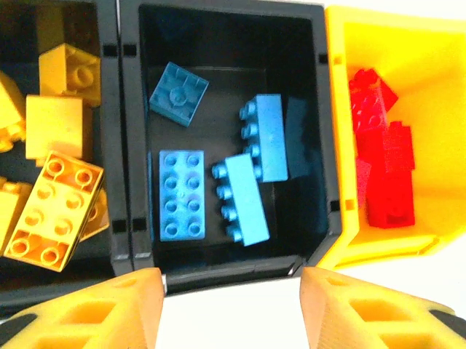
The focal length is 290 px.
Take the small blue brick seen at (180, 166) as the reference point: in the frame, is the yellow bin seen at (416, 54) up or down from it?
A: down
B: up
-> B
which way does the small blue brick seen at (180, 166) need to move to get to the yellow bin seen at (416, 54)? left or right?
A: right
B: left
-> A
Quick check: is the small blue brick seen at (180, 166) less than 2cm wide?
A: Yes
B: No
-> B
